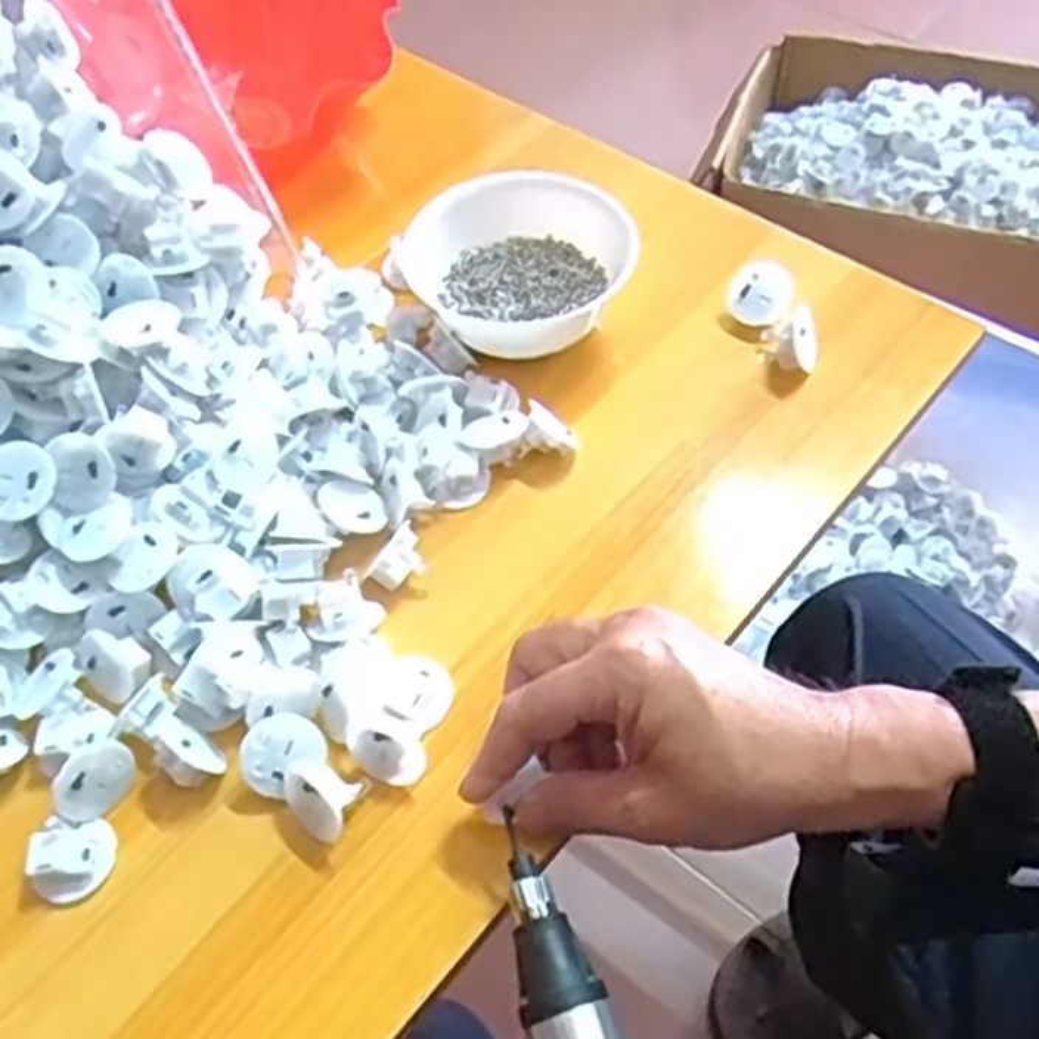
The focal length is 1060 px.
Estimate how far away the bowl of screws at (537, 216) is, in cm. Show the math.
Edge pixels: (397, 259), (639, 259)
Physical span ≈ 12.8 cm
Span in pixels = 639 − 397 = 242 px
Depth = focal length × physical span / span in pixels = 1060 × 12.8 / 242 = 56.1 cm
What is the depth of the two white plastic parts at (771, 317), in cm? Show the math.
Edge pixels: (735, 273), (816, 363)
Physical span ≈ 6.4 cm
Span in pixels = √((816 − 735)² + (363 − 273)²) = 121 px
Depth = focal length × physical span / span in pixels = 1060 × 6.4 / 121 = 56.1 cm
